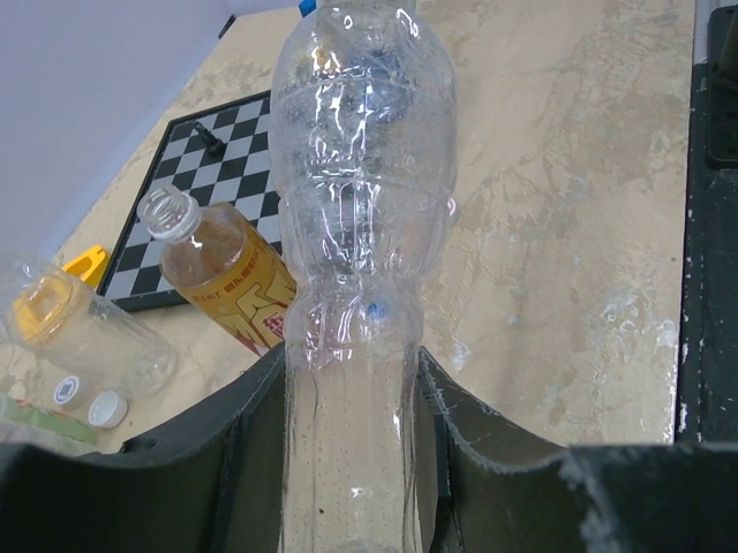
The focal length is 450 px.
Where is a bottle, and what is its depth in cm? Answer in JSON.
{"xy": [219, 264], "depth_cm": 26.4}
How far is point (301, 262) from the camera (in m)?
0.109
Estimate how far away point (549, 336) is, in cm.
32.5
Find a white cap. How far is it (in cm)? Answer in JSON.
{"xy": [108, 408], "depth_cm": 40.4}
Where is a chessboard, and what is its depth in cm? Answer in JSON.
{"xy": [232, 175], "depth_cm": 51.9}
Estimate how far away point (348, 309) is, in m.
0.104
